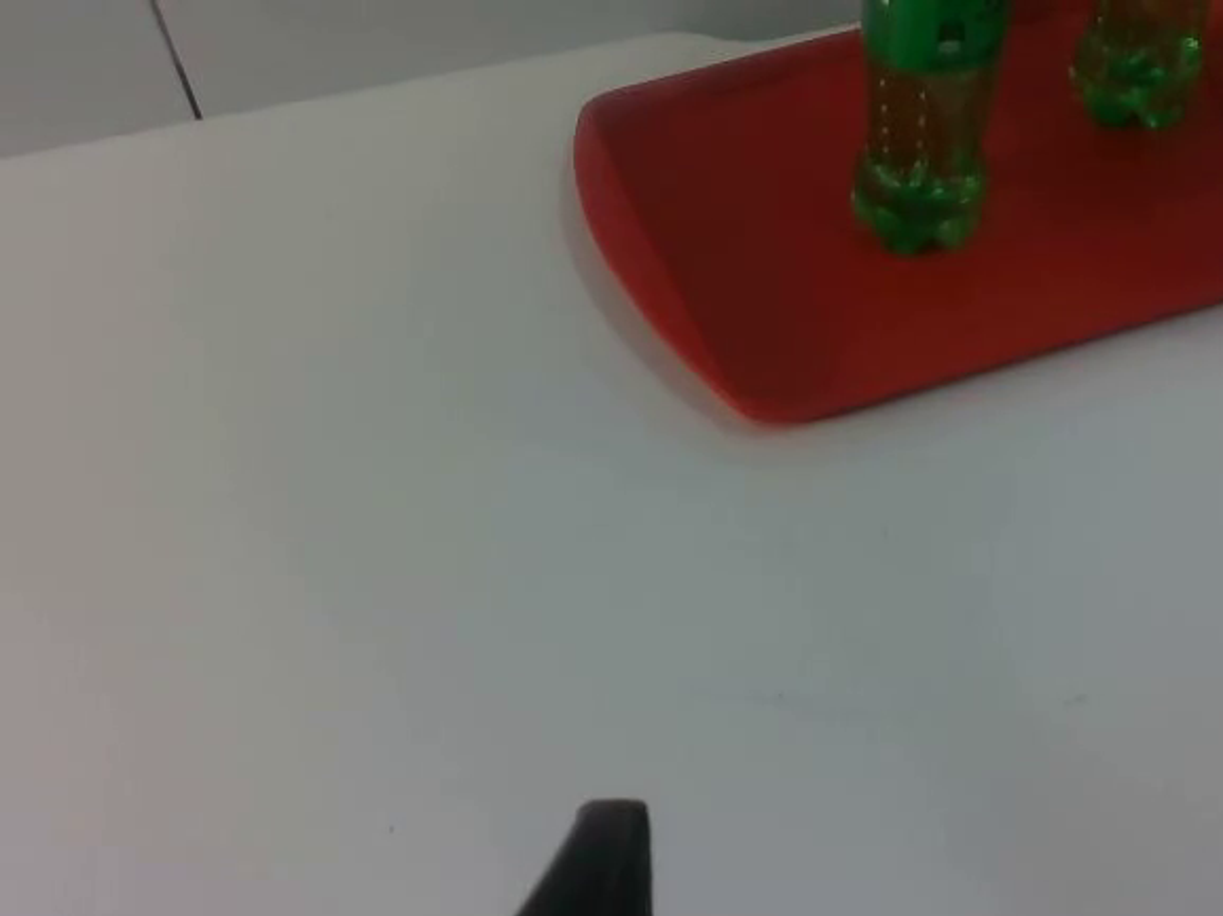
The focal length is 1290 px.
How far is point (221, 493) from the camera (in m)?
0.53
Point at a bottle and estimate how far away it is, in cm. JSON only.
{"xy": [934, 51], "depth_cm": 51.8}
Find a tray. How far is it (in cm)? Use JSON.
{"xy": [712, 170], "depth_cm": 65.1}
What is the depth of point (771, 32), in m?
0.75
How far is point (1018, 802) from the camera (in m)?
0.43
